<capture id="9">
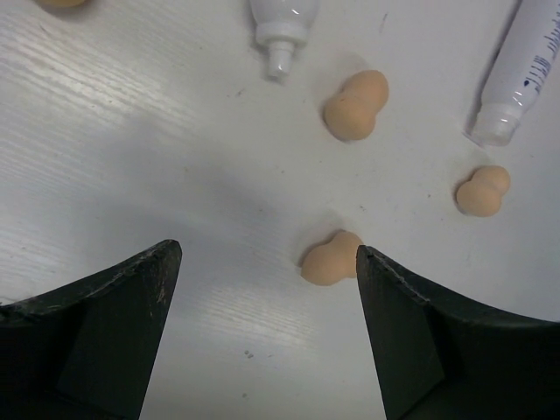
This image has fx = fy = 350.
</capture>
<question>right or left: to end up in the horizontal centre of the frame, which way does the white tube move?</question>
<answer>Left.</answer>
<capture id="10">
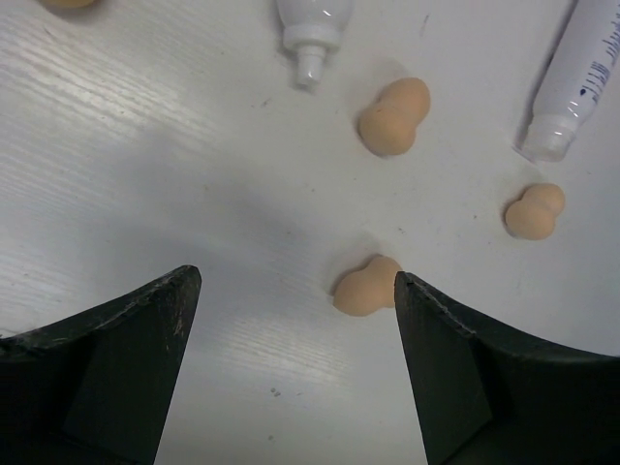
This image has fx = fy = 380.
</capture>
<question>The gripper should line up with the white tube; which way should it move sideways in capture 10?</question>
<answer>Right.</answer>
